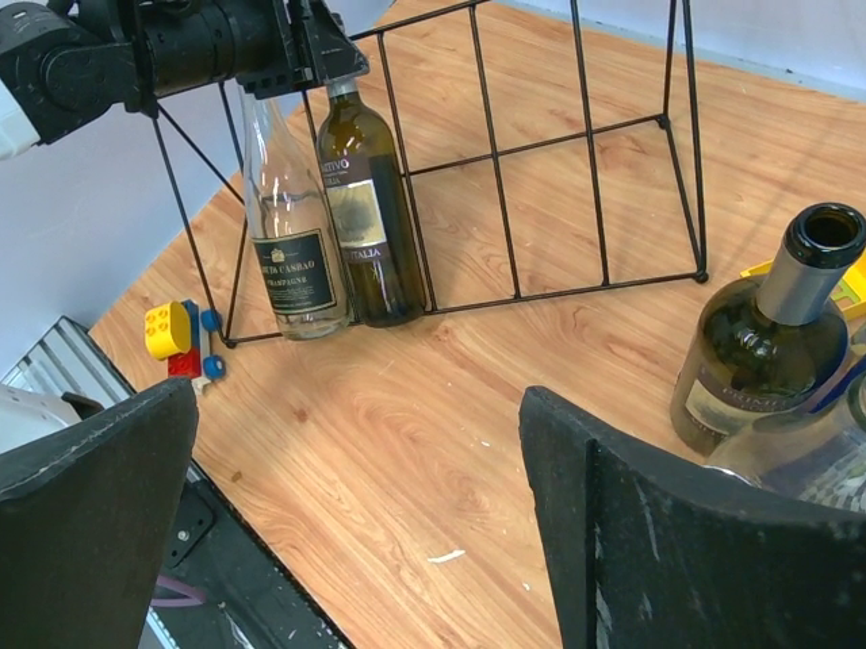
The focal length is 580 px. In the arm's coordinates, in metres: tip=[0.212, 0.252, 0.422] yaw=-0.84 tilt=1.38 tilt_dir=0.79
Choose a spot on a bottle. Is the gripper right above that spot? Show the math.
Bottle: at (769, 345)
Going straight down, the gripper lands at: (527, 556)
Error right in the picture ≈ 0.160 m
Error up in the picture ≈ 0.080 m
Picture right, in the arm's axes = (cos(yaw), sin(yaw)) = (cos(-0.84), sin(-0.84)) = (0.667, -0.745)
Picture up, in the arm's axes = (-sin(yaw), cos(yaw)) = (0.745, 0.667)
Move = error right × picture right + error up × picture up = 0.160 × (0.667, -0.745) + 0.080 × (0.745, 0.667) = (0.166, -0.066) m
New position = tip + move = (0.212, 0.252) + (0.166, -0.066) = (0.378, 0.186) m
Distance to move = √(0.166² + (-0.066)²) = 0.179 m
Lined up (within 0.02 m)? 0.179 ≥ 0.02, so no
